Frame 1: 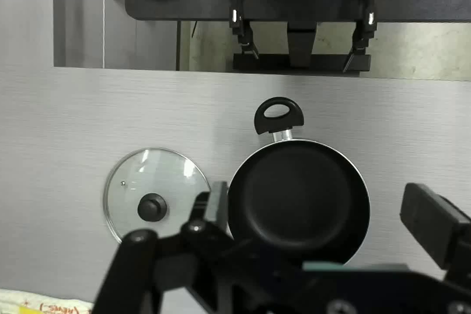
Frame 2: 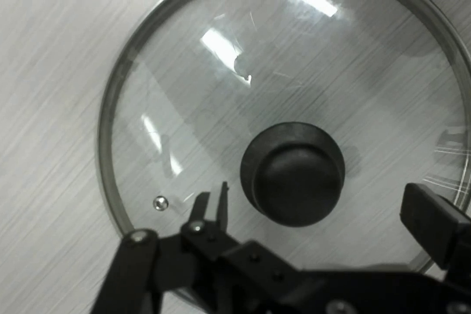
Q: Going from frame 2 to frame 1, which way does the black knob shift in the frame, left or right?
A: Left
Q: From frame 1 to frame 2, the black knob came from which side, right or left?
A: Left
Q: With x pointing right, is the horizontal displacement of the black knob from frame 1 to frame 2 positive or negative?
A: Positive
